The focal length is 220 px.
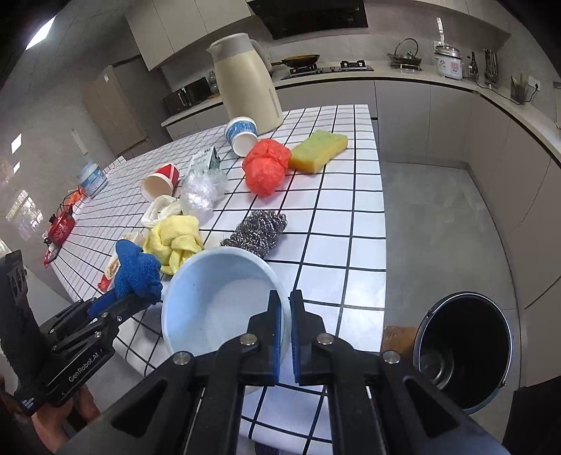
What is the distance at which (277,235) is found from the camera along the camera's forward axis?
22.4cm

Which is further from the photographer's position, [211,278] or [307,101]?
[307,101]

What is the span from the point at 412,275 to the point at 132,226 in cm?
121.9

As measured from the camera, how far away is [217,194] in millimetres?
306

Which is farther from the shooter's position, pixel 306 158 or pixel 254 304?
pixel 306 158

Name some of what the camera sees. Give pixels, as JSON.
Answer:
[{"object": "black bin", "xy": [462, 350]}]

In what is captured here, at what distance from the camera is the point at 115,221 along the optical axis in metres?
0.429

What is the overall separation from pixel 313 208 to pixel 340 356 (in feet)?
0.679

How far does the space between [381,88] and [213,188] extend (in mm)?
1539

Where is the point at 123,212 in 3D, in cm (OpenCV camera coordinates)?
(-41.4, -7.3, 44.2)

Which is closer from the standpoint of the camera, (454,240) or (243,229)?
(243,229)

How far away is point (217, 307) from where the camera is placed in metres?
0.146

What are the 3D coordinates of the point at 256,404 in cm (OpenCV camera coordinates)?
(-2.1, 13.1, 13.4)

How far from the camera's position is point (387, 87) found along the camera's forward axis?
3.625ft

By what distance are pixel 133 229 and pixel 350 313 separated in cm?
42.4

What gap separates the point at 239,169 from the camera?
0.375m

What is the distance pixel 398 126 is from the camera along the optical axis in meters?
1.329

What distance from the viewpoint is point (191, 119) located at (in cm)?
173.2
